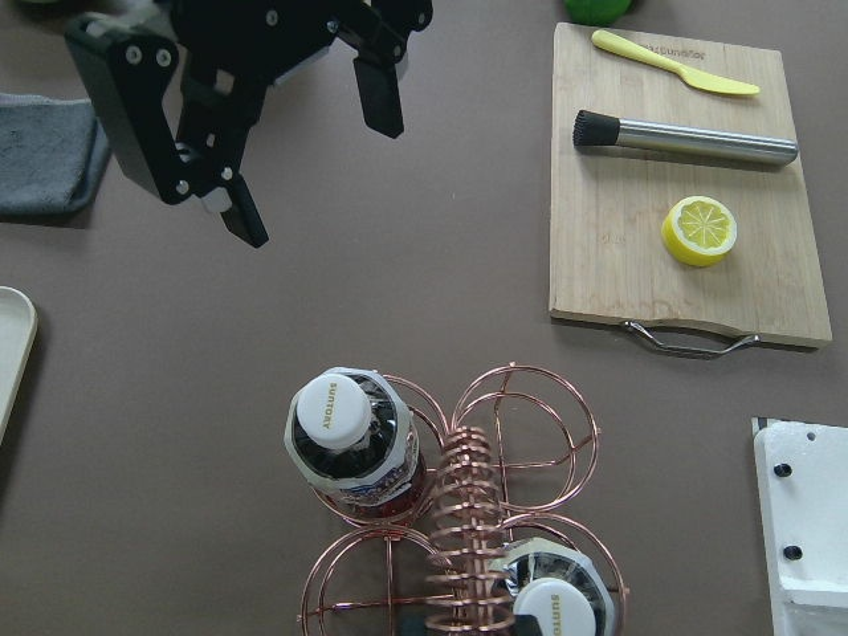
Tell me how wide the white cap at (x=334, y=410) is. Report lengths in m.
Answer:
I'd put it at 0.037 metres.
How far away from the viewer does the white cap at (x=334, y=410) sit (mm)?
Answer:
Looks like 292 millimetres.
